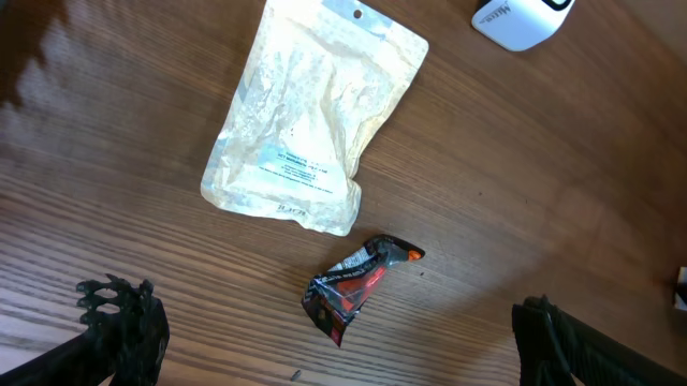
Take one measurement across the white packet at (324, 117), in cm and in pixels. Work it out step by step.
Real span: about 13.4 cm
Edges: (238, 86), (373, 135)
Apparent span = sqrt((373 - 238)^2 + (135 - 86)^2) = 144 px
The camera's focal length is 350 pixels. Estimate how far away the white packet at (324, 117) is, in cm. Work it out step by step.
Distance from the camera = focal length * real span / apparent span = 350 * 13.4 / 144 = 32.6 cm
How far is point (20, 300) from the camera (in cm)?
26.6
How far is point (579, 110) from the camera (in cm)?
49.5
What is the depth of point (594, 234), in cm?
52.0
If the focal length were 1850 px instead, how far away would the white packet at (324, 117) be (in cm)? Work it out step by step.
Distance from the camera = focal length * real span / apparent span = 1850 * 13.4 / 144 = 172.2 cm
